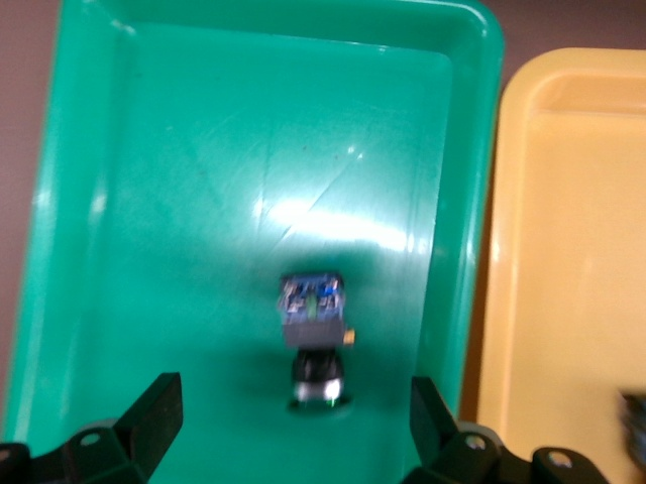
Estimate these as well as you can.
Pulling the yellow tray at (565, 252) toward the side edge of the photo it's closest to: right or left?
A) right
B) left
A
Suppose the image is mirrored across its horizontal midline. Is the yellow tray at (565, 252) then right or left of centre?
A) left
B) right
B
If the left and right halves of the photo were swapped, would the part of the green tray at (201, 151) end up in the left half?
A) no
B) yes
A
